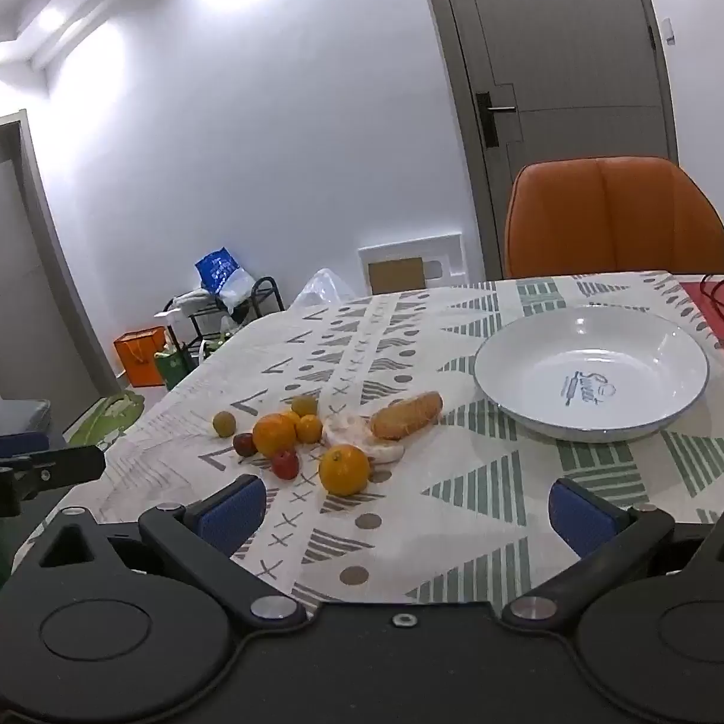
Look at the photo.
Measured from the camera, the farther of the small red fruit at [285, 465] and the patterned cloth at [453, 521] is the small red fruit.
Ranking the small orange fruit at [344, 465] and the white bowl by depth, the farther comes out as the white bowl.
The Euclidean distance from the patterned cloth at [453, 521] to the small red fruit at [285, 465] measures 15.4 centimetres.
